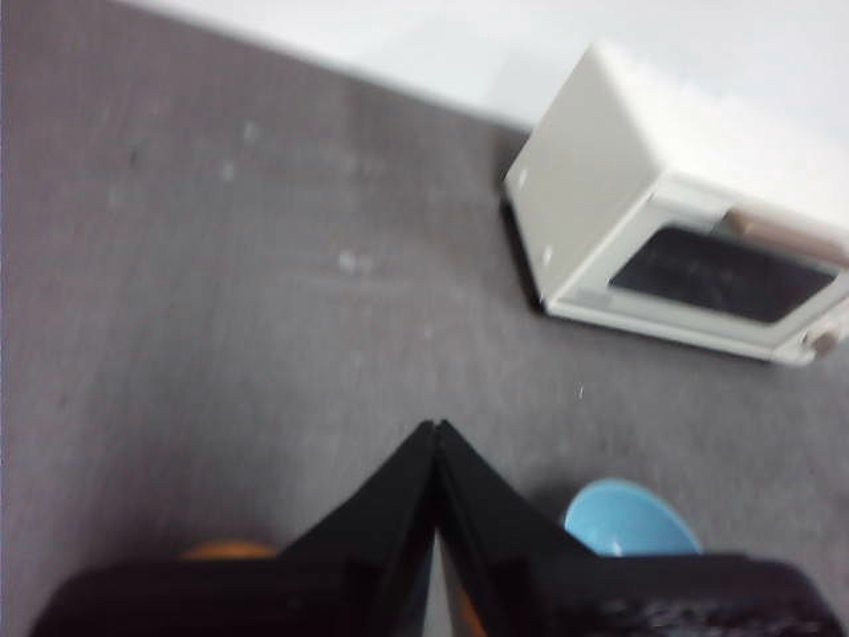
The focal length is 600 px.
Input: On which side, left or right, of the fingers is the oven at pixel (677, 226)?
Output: Right, as far as I can tell.
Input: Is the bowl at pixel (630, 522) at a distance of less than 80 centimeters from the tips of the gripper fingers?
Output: Yes.
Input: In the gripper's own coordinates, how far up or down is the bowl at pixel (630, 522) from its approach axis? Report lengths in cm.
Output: It's 22.2 centimeters down.
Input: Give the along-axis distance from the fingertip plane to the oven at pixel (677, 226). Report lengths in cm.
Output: The oven at pixel (677, 226): 38.7 centimeters.
